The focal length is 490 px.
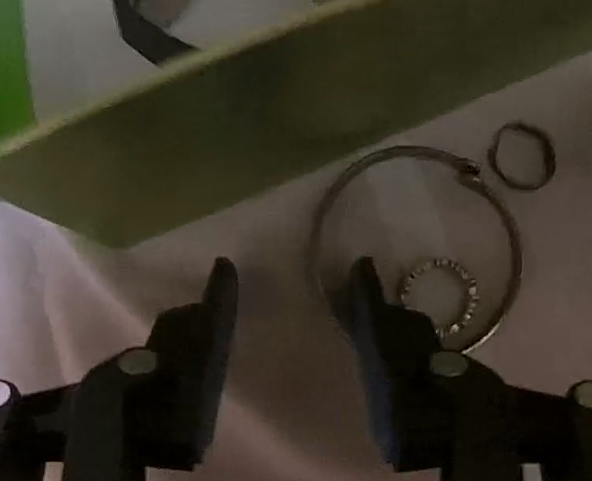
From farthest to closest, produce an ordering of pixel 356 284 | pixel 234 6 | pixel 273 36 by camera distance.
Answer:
pixel 234 6, pixel 356 284, pixel 273 36

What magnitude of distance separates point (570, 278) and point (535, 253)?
14 millimetres

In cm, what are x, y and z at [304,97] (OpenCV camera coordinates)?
(0.2, -2.7, 9.0)

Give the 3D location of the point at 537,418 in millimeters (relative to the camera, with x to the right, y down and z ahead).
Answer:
(41, 33, 74)

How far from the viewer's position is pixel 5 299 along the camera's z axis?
13.5 cm

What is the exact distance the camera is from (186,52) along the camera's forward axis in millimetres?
122

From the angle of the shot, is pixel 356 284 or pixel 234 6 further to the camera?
pixel 234 6

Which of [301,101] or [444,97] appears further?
[444,97]

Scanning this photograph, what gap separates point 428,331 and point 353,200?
0.162ft

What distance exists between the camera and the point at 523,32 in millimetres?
101

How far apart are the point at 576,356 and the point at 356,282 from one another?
0.070 m

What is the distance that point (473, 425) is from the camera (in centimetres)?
7.1

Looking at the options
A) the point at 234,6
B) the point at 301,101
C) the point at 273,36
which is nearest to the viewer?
the point at 273,36

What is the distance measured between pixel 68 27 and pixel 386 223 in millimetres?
128

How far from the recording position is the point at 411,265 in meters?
0.129

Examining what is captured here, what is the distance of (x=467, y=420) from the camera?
7.2 cm

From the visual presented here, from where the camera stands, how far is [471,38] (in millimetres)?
93

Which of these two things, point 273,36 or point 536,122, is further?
point 536,122

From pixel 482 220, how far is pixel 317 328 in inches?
2.12

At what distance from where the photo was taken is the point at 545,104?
0.134 m

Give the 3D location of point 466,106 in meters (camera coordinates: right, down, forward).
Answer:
(0.051, -0.039, 0.136)

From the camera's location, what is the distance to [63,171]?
8.0 cm

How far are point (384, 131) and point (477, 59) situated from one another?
0.107ft
